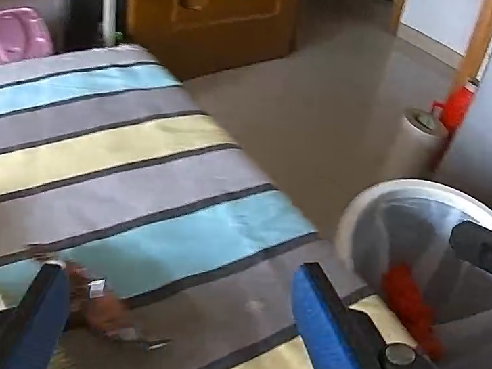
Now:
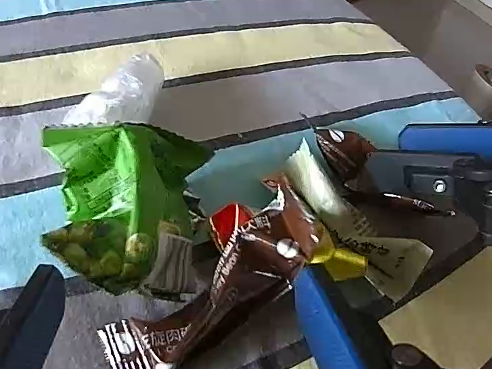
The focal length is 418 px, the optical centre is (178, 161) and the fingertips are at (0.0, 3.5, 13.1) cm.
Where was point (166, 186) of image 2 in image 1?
out of view
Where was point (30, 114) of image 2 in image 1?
out of view
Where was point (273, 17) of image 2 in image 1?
[82, 125]
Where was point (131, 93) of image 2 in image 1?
out of view
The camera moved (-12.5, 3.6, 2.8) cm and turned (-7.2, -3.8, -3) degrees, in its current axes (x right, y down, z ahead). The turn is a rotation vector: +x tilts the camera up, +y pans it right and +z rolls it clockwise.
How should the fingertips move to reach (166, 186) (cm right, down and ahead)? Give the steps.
Same point in image 1: out of view, so can't triangulate
Depth ≈ 14.2 cm
Right of the camera = (x - centre x) × depth / focal length = (166 - 178) × 14.2 / 418 = -0.4 cm
Down from the camera = (y - centre y) × depth / focal length = (186 - 161) × 14.2 / 418 = 0.8 cm
Offset = (right, down, depth) - fingertips = (-0.4, 0.8, 14.2) - (0.0, 3.5, 13.1) = (-0.4, -2.7, 1.1) cm
If I closed now, would that point be between the fingertips? no
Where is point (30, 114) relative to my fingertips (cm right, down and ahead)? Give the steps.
Same point in image 1: out of view, so can't triangulate
Depth ≈ 19.9 cm
Right of the camera ≈ -7.4 cm
Down from the camera ≈ -2.3 cm
Offset = (right, down, depth) - fingertips = (-7.4, -2.3, 19.9) - (0.0, 3.5, 13.1) = (-7.4, -5.8, 6.8) cm
If I closed now, would that point be between the fingertips? no
